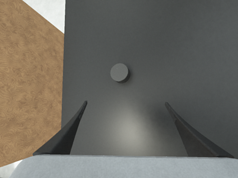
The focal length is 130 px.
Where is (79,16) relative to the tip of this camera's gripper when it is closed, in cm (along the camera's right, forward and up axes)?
(-12.7, 22.3, 23.7)

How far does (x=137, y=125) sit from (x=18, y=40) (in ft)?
2.192

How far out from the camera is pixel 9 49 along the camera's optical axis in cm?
54.0

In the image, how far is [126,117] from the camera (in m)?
0.282

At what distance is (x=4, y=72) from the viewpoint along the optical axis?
51.3 centimetres

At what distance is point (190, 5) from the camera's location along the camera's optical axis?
0.918 ft

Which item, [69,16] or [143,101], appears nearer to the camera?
[143,101]

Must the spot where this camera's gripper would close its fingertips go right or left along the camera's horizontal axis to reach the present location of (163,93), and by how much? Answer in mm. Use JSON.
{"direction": "right", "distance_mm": 86}

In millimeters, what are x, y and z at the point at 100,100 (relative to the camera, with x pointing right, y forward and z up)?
(-46, 310, -29)

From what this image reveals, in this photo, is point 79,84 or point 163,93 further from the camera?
point 79,84

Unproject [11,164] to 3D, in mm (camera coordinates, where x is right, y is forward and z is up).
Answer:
(-1011, 1182, -713)

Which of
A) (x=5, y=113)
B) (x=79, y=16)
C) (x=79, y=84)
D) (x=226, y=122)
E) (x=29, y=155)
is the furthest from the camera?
(x=29, y=155)

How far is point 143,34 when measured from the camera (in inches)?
11.97

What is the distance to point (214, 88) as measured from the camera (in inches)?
9.40

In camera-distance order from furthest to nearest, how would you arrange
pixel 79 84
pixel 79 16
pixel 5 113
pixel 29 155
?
pixel 29 155 > pixel 5 113 > pixel 79 16 > pixel 79 84

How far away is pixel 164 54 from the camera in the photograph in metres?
0.280

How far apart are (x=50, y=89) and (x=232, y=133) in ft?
2.564

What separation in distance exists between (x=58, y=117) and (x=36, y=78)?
0.839 feet

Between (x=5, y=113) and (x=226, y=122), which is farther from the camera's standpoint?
(x=5, y=113)

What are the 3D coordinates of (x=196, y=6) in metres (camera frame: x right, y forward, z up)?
(0.170, 0.275, 0.181)

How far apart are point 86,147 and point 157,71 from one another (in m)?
0.243

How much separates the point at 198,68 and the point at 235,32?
0.095 m

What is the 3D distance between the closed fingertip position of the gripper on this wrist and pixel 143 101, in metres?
0.129

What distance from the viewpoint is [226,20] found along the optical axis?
0.252m

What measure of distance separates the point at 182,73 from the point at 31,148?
2.293 feet

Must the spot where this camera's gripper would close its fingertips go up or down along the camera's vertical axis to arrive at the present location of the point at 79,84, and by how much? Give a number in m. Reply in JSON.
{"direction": "up", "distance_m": 0.030}

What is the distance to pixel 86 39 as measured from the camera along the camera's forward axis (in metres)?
0.356
